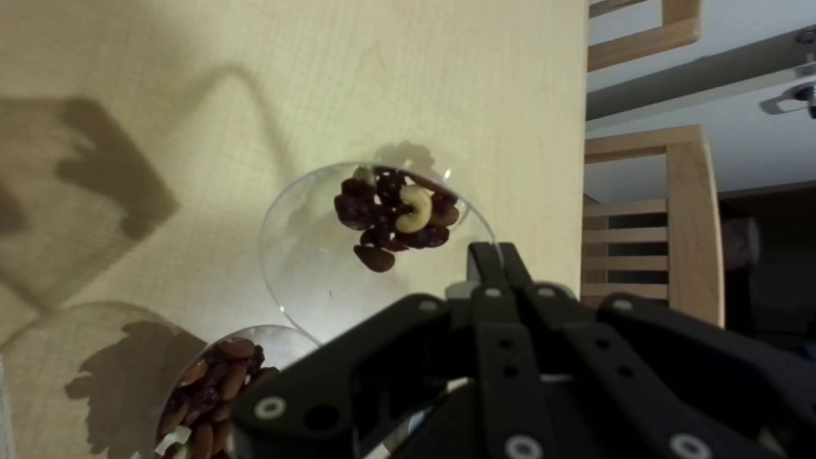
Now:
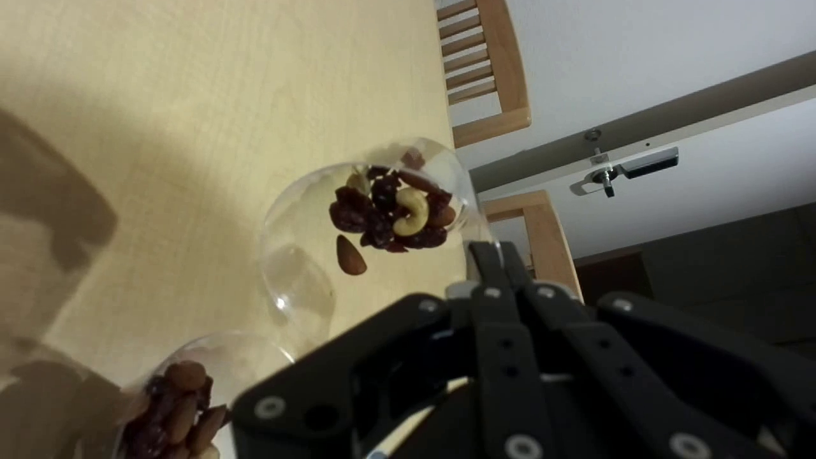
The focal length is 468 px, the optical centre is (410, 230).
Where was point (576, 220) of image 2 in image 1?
[761, 143]
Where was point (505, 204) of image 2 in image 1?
[644, 140]
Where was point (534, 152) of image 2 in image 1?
[717, 59]
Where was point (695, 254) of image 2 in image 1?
out of view
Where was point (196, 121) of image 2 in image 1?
[276, 101]
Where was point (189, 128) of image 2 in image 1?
[269, 109]
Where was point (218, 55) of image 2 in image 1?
[303, 26]
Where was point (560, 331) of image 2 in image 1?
on the gripper
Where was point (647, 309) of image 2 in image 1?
on the gripper
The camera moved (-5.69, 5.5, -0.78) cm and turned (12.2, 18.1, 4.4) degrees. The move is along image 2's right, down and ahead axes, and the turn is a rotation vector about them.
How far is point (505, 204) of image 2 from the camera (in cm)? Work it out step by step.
In image 1: (644, 140)
Lens distortion: small
Without the rotation = (644, 140) rotated by (-12.2, -18.1, -4.4) degrees = (474, 235)
Parallax in x = 474 - 505 = -31 px
Pixels from centre = 474 - 410 = 64 px
Depth = (focal length × move right - pixels from centre × move ahead) / parallax = (468 × (-5.69) - 64 × (-0.78)) / (-31) = (-2662.92 - (-49.92)) / (-31) = -2613 / (-31) = 84.3 cm
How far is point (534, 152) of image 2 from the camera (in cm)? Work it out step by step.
In image 1: (717, 59)
Lens distortion: small
Without the rotation = (717, 59) rotated by (-12.2, -18.1, -4.4) degrees = (519, 166)
Parallax in x = 519 - 534 = -15 px
Pixels from centre = 519 - 410 = 109 px
Depth = (focal length × move right - pixels from centre × move ahead) / parallax = (468 × (-5.69) - 109 × (-0.78)) / (-15) = (-2662.92 - (-85.02)) / (-15) = -2577.9 / (-15) = 171.9 cm
